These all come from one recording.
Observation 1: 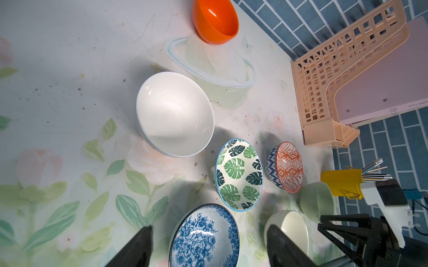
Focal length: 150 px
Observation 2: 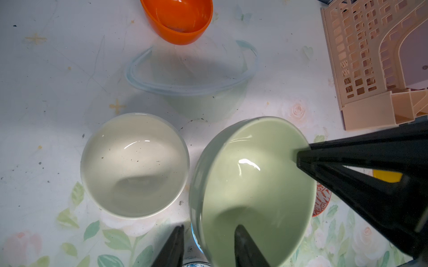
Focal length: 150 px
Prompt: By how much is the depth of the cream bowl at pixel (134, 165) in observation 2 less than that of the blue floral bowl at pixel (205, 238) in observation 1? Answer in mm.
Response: 36 millimeters

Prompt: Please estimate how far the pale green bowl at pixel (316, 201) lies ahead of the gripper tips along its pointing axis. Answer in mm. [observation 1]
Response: 233 millimeters

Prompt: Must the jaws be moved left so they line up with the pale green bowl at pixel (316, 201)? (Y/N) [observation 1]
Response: N

